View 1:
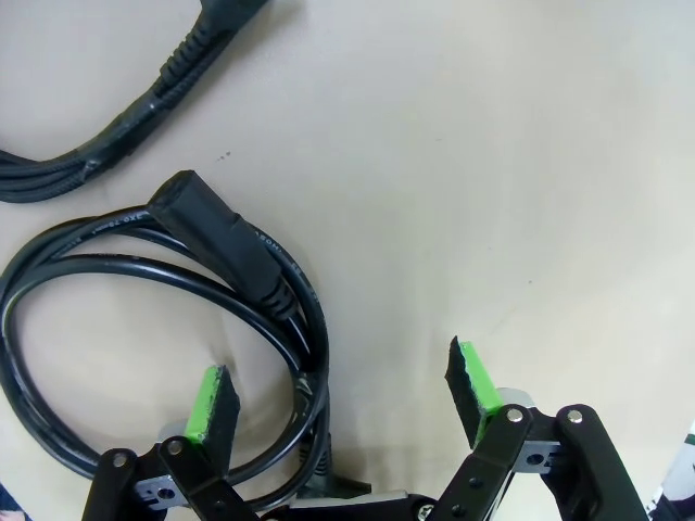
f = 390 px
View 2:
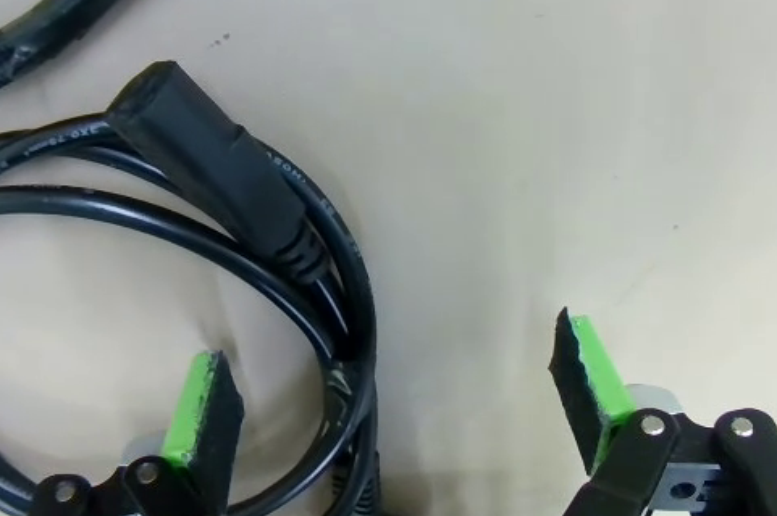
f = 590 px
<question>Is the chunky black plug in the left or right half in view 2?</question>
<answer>Left.</answer>
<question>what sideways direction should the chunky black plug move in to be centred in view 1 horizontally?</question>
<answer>Right.</answer>
